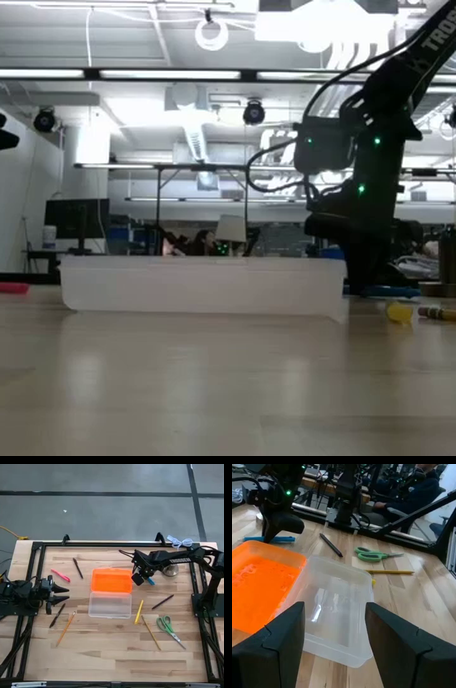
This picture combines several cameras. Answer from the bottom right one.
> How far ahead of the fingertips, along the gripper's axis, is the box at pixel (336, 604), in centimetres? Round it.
23 cm from the fingertips.
